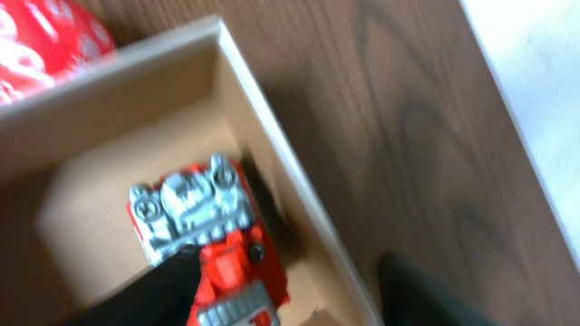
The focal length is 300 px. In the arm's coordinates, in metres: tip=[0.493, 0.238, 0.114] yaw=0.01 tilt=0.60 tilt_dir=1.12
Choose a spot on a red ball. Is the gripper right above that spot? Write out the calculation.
Red ball: at (55, 37)
Spot straight below the gripper: (253, 239)
Error right in the image ≈ -0.094 m
Error up in the image ≈ 0.094 m
Image right, in the arm's axes = (cos(yaw), sin(yaw)) = (cos(0.01), sin(0.01)) = (1.000, 0.010)
Image up, in the arm's axes = (-sin(yaw), cos(yaw)) = (-0.010, 1.000)
Move = error right × image right + error up × image up = -0.094 × (1.000, 0.010) + 0.094 × (-0.010, 1.000) = (-0.095, 0.093) m
Goal = tip + move = (0.493, 0.238) + (-0.095, 0.093) = (0.398, 0.331) m
Length of the move = √((-0.095)² + 0.093²) = 0.133 m
Lined up (within 0.02 m)? 0.133 ≥ 0.02, so no
